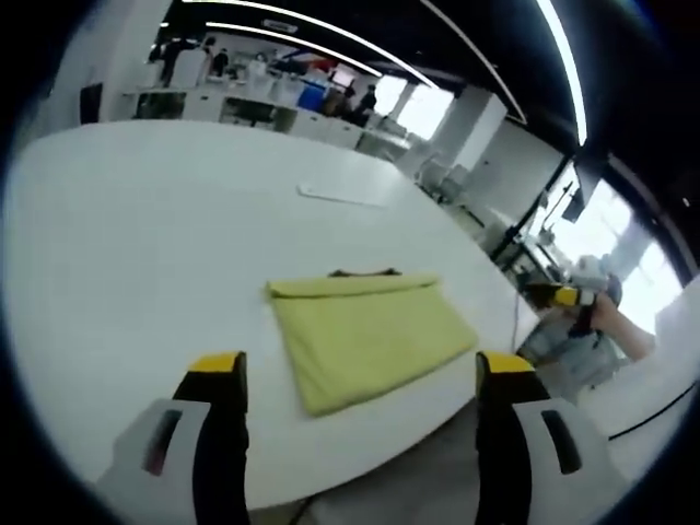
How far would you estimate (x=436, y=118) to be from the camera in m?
5.547

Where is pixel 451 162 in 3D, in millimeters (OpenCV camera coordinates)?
(1784, -1831, 4001)

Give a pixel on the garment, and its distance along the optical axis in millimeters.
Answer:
(366, 334), 331 millimeters

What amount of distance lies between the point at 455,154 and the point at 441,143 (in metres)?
0.454

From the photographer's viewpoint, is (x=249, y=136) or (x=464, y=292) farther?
(x=249, y=136)

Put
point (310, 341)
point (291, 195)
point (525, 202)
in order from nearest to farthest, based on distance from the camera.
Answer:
point (310, 341) < point (291, 195) < point (525, 202)

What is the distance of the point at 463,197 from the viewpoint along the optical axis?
349.5 centimetres

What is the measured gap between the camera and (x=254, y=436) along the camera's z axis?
0.163 meters

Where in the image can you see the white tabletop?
(143,253)

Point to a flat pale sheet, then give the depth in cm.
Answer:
[341, 195], 66.8 cm

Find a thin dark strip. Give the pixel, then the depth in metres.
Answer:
(391, 271), 0.468 metres

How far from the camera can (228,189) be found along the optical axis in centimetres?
45.1

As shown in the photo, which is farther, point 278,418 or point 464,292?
point 464,292

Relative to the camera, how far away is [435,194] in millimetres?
3854

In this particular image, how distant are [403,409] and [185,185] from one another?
591mm

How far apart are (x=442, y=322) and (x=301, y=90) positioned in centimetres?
252.6

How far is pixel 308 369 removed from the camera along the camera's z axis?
25.1cm

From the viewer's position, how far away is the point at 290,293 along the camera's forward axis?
1.044 ft

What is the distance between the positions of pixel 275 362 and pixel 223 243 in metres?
0.216

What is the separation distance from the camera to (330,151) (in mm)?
1013

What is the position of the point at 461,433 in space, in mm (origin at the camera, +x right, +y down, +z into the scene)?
(154, 268, 249)
